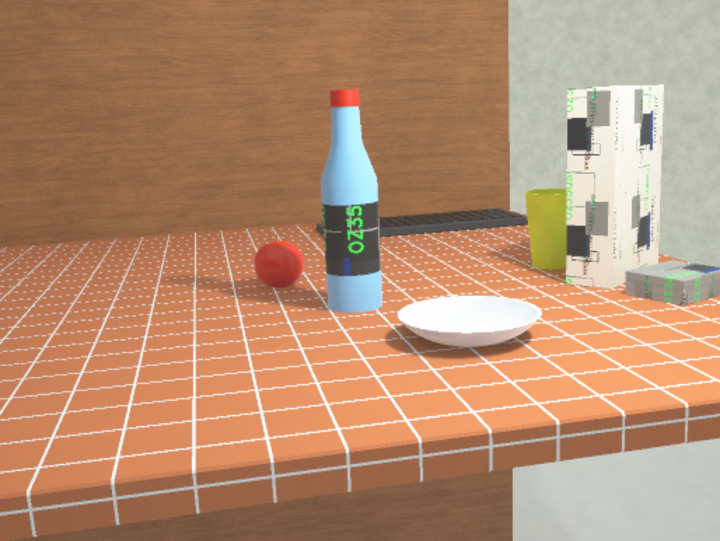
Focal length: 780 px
Say whether the bowl at 469,320 is located less than 50 centimeters from the camera that shot this. (Y/N)
N.

Which of the cup at 547,226 and point 278,195 is at the front, depth-wise?
cup at 547,226

Tell me which of the bottle at 350,213 and point 25,198 is more distant from the lens.
point 25,198

What's the range from the camera to point 544,230, in cm? Digits only.
98.1

How far back from the lens is point 362,258, in cm? Digits only.
81.8

